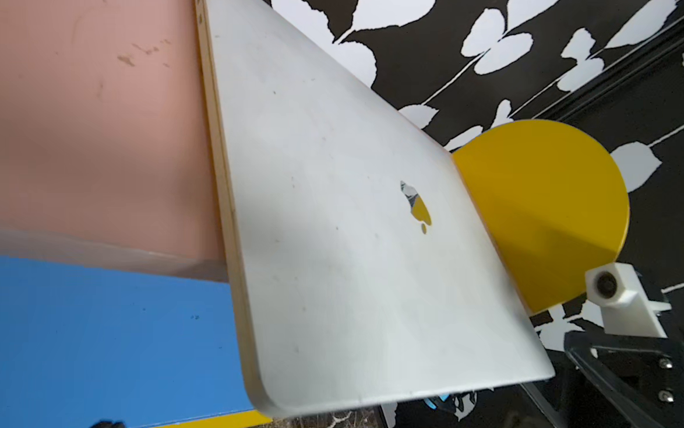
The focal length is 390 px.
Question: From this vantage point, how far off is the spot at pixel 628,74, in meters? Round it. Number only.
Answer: 0.72

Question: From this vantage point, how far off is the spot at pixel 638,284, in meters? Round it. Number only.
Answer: 0.32

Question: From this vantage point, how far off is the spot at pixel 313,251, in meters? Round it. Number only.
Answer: 0.15

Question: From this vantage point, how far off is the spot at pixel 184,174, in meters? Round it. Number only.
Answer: 0.13

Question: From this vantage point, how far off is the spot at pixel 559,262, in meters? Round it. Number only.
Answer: 0.41

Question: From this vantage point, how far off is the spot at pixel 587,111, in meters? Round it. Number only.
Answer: 0.77

